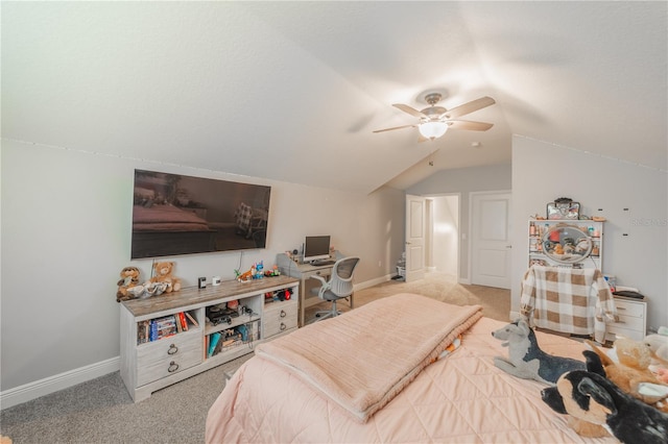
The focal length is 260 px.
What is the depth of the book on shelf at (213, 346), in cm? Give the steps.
Endpoints: (216, 332), (211, 356)
Physical size ≈ 24.1 cm
Size in the image = √((216 − 211)² + (356 − 332)²) = 25 px
Distance = focal length × physical size ÷ size in the image = 260 × 24.1 ÷ 25 = 250.6 cm
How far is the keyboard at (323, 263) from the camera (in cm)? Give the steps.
Endpoints: (311, 264), (336, 261)
Physical size ≈ 38.7 cm
Size in the image = √((336 − 311)² + (264 − 261)²) = 25 px
Distance = focal length × physical size ÷ size in the image = 260 × 38.7 ÷ 25 = 402.5 cm
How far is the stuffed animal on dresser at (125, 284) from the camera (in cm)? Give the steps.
Endpoints: (130, 266), (118, 302)
Physical size ≈ 35.6 cm
Size in the image = √((130 − 118)² + (302 − 266)²) = 38 px
Distance = focal length × physical size ÷ size in the image = 260 × 35.6 ÷ 38 = 243.6 cm
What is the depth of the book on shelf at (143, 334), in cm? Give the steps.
Endpoints: (143, 321), (143, 343)
Physical size ≈ 18.3 cm
Size in the image = 343 − 321 = 22 px
Distance = focal length × physical size ÷ size in the image = 260 × 18.3 ÷ 22 = 216.3 cm
